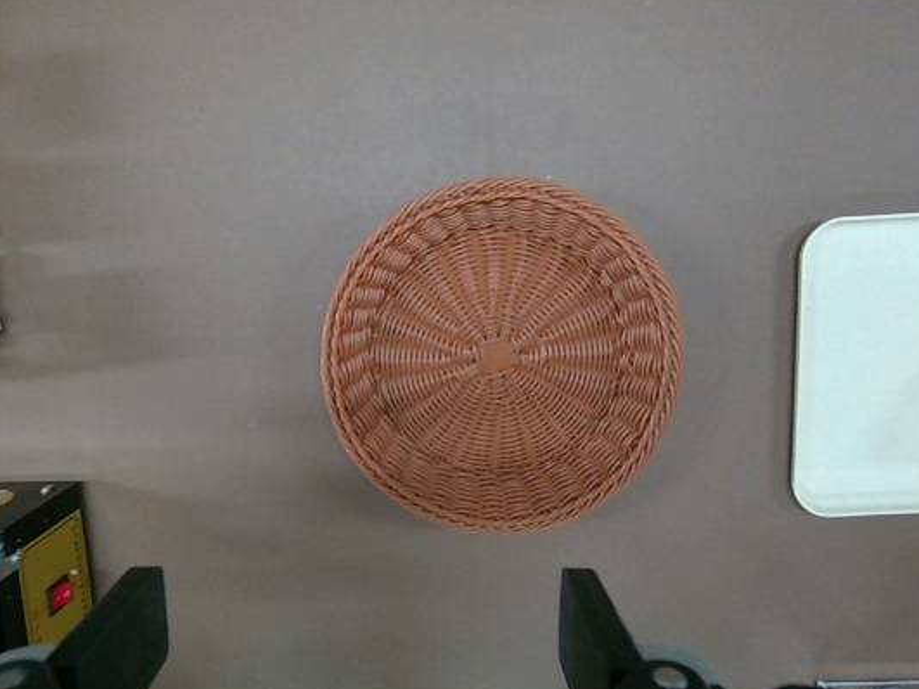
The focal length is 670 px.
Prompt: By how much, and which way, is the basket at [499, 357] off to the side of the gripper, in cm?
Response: right by 8.6

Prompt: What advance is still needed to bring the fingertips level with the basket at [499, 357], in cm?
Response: 43.1

